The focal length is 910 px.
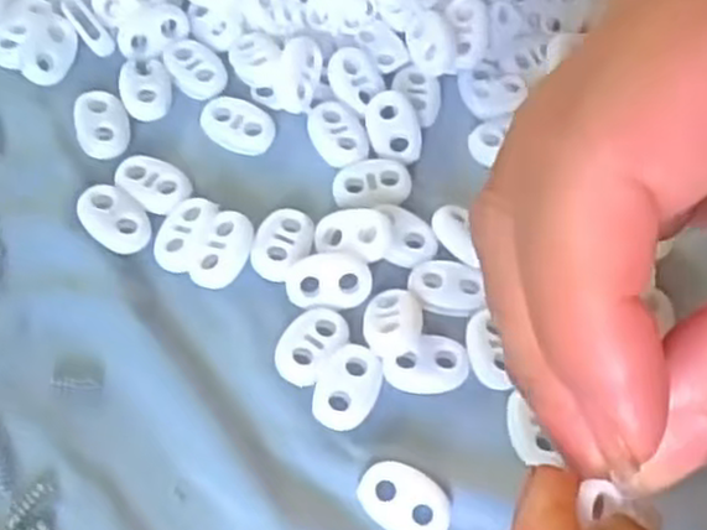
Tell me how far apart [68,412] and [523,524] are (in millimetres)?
137

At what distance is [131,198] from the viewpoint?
25.3cm

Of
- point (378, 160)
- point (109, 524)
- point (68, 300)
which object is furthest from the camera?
point (378, 160)

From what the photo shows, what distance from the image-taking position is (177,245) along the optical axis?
0.805 feet

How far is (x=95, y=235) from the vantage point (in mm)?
246

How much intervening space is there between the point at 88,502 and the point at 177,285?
6.0 cm

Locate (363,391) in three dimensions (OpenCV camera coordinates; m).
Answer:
(0.002, 0.032, 0.228)

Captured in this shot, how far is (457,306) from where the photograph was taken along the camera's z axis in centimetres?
24.1

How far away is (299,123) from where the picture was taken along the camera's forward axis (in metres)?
0.272

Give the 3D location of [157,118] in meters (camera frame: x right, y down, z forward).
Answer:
(-0.058, -0.043, 0.271)

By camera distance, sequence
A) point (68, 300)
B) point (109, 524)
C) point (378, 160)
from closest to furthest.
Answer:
point (109, 524)
point (68, 300)
point (378, 160)

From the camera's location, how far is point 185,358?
231mm

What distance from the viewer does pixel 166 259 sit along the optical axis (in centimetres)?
24.5

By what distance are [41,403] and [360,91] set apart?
127 millimetres

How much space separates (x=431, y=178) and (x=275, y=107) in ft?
0.170

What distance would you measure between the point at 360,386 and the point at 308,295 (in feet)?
0.094

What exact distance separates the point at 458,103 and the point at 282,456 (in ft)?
0.398

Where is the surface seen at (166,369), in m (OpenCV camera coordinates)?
(-0.047, 0.026, 0.229)

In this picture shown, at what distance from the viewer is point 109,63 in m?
0.280

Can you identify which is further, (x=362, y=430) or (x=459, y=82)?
(x=459, y=82)

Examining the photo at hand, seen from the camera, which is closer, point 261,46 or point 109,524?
point 109,524

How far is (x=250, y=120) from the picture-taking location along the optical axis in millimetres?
269

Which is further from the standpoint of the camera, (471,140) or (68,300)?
(471,140)
